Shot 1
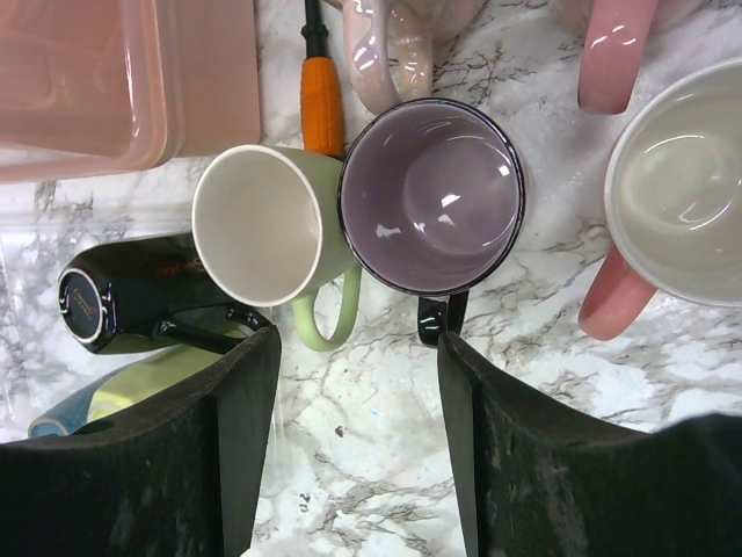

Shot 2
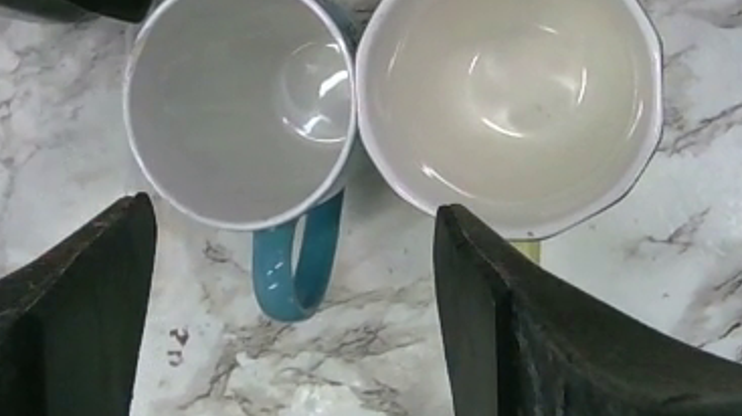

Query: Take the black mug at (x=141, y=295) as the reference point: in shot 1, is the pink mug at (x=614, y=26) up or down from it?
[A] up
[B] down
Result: A
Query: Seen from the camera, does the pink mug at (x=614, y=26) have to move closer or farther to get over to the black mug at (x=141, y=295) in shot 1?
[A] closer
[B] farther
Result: B
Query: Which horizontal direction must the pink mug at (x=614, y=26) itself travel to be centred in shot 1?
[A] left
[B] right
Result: A
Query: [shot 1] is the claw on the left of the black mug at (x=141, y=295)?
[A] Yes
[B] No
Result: B
